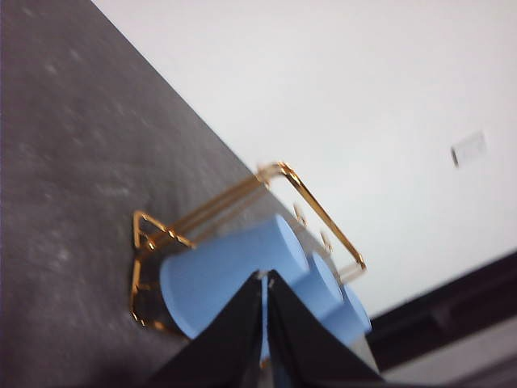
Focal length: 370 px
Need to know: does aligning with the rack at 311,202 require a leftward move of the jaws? No.
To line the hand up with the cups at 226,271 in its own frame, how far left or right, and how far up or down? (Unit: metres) Left 0.032 metres, down 0.092 metres.
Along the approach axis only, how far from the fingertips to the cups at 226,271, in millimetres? 153 millimetres.
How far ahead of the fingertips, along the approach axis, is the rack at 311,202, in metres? 0.240 metres.
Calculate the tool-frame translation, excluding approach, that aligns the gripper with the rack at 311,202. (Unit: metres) Right 0.046 metres, down 0.067 metres.
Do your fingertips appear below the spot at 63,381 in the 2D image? No.
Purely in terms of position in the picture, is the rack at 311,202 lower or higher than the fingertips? Higher.
